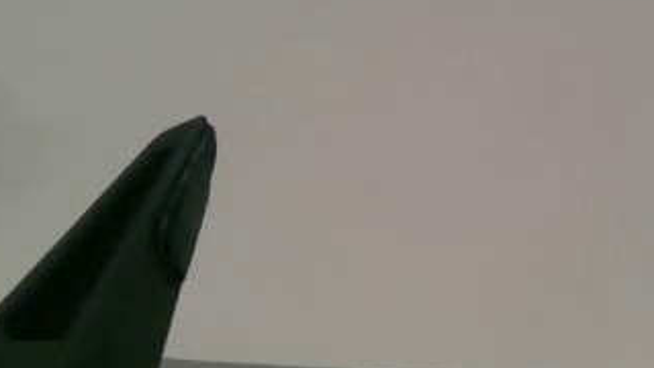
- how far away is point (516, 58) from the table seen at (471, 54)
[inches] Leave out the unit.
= 1.4
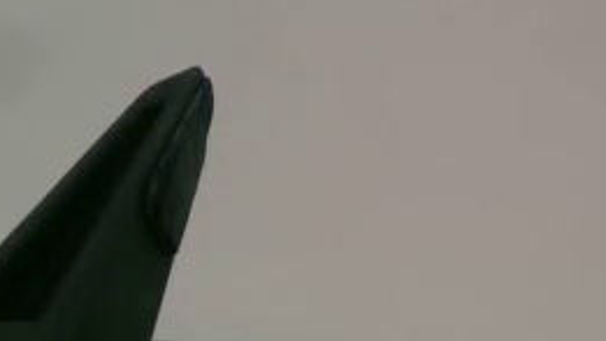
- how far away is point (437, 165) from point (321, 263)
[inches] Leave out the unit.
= 3.3
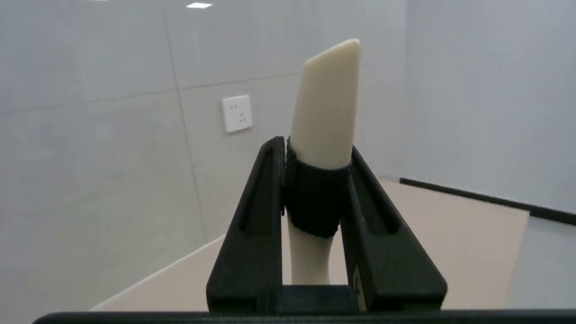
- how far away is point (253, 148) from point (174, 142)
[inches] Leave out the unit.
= 7.9
